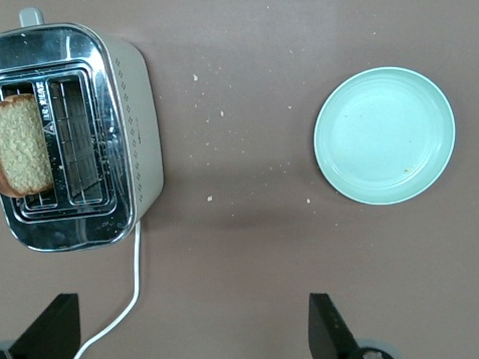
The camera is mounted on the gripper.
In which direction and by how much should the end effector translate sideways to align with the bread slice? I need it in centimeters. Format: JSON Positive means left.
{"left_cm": 20.0}

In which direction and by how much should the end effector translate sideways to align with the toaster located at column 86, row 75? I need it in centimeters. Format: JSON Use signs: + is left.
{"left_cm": 12.8}

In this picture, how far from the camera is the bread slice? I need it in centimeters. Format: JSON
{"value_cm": 39.4}

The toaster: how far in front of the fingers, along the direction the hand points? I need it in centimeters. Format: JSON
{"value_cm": 24.8}

